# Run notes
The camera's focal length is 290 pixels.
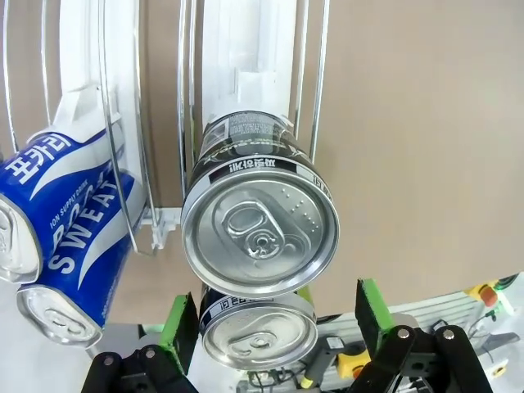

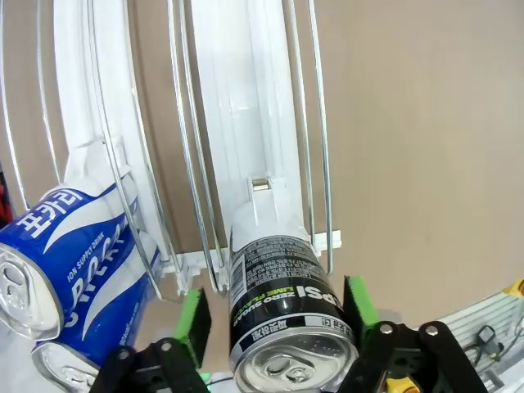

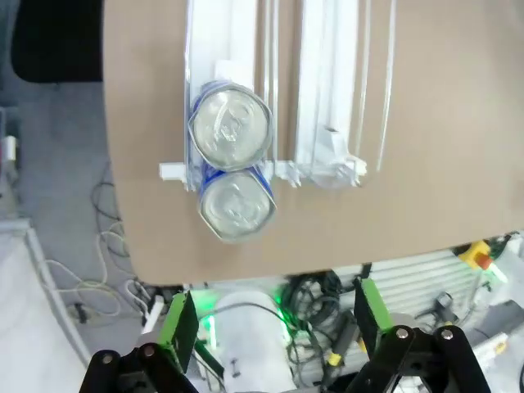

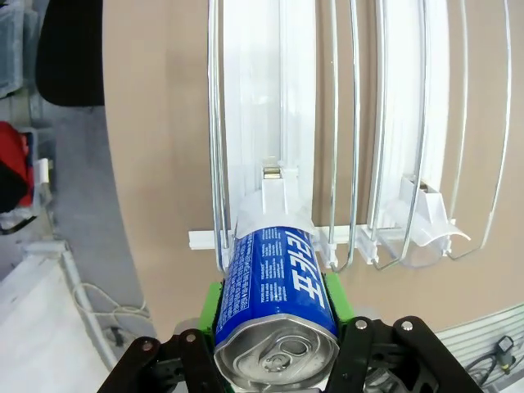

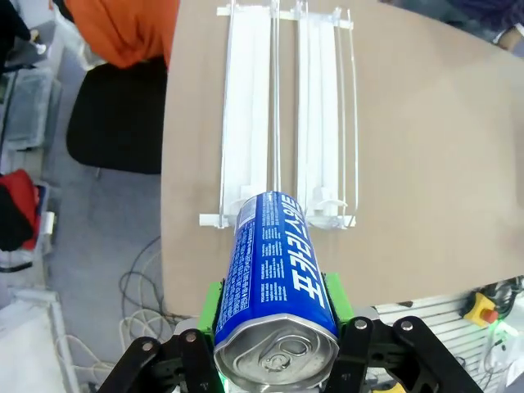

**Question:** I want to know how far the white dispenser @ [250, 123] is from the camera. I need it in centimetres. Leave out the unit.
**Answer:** 44.4

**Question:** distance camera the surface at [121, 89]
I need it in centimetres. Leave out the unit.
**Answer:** 87.5

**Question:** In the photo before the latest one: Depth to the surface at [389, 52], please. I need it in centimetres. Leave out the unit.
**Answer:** 19.0

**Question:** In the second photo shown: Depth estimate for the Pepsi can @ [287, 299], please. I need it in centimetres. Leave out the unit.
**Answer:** 11.7

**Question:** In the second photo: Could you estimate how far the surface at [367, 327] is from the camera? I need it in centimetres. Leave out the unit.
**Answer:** 10.4

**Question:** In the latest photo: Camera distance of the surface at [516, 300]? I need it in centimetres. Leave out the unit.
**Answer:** 68.8

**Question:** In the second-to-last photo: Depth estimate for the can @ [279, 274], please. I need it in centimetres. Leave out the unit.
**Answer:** 12.1

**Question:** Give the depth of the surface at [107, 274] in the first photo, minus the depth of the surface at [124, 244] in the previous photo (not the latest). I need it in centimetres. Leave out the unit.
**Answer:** -109.9

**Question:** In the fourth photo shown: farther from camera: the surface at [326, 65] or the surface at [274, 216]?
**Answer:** surface at [326, 65]

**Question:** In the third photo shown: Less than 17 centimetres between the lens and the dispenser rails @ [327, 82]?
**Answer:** nope

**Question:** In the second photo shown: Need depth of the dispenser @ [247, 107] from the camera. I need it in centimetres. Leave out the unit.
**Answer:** 20.5

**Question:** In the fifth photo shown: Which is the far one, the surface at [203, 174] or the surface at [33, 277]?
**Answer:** surface at [33, 277]

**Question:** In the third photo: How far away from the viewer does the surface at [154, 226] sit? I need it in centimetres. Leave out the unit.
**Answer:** 34.5

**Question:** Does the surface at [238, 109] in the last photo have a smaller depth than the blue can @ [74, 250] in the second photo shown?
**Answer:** nope

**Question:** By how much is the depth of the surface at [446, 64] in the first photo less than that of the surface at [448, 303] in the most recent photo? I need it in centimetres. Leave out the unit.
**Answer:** 46.4

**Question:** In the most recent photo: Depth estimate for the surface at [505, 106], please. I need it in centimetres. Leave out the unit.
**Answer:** 52.2

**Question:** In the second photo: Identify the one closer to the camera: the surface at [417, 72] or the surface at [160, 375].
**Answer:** surface at [160, 375]

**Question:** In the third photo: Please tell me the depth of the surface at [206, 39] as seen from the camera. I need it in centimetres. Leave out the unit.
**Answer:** 26.3

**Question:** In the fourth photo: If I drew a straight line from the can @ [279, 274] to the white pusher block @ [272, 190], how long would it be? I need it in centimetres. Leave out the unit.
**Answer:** 7.6

